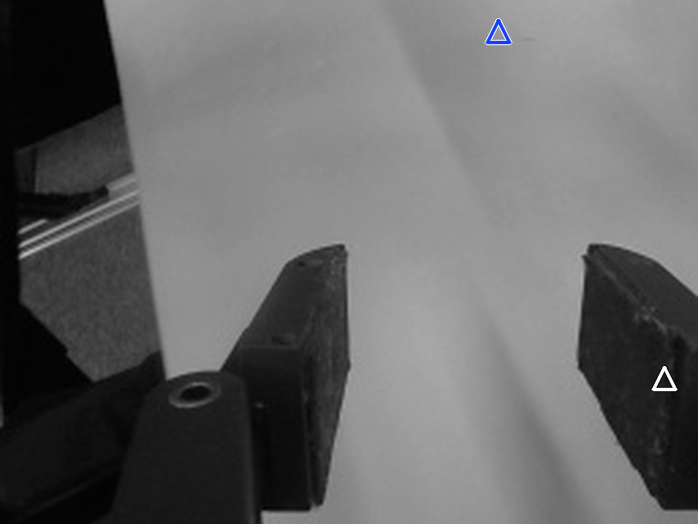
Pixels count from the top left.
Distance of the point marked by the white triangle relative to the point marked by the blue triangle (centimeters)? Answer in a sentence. From the point marked by the blue triangle to the point marked by the white triangle it is 18.7 centimeters.
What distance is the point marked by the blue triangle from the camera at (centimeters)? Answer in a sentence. The point marked by the blue triangle appears at a camera distance of 22.3 centimeters.
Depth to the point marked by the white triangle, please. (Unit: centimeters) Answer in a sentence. The camera is separated from the point marked by the white triangle by 6.9 centimeters.
